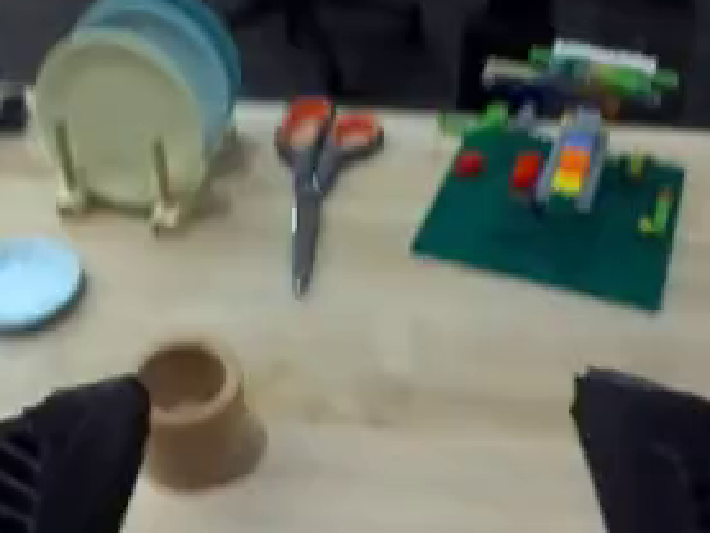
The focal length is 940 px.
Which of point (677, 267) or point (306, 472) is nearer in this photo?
point (306, 472)

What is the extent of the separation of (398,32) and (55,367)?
2.20 m

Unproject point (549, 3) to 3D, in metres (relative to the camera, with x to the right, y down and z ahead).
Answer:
(0.310, -0.418, 1.525)

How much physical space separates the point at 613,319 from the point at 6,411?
354 mm

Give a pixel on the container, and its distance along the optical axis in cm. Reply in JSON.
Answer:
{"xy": [196, 413], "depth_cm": 43.1}

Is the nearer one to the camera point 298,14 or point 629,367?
point 629,367

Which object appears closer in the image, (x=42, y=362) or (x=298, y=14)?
(x=42, y=362)

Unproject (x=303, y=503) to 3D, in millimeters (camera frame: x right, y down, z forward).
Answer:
(-26, 119, 463)

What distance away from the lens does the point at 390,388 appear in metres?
0.52

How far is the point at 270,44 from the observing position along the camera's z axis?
253.0cm

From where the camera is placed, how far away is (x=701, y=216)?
644mm

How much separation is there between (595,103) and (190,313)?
0.931 ft

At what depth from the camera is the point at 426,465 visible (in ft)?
1.58

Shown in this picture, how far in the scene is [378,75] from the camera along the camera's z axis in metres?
2.42

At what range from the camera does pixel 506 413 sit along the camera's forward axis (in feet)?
1.67

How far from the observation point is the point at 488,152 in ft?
2.26

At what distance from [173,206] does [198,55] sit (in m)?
0.10

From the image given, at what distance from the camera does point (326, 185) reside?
65.0cm
